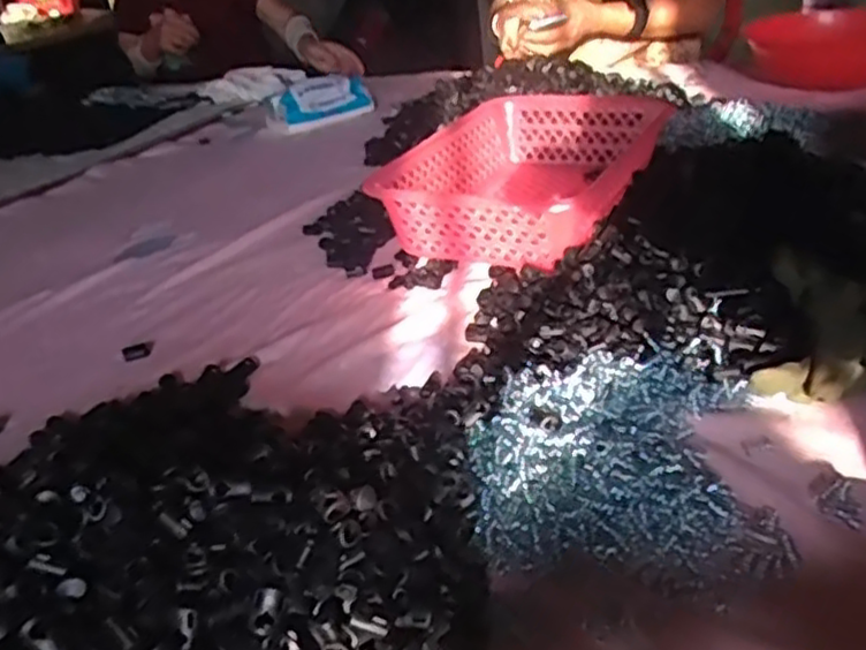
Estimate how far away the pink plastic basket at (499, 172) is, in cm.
81.5
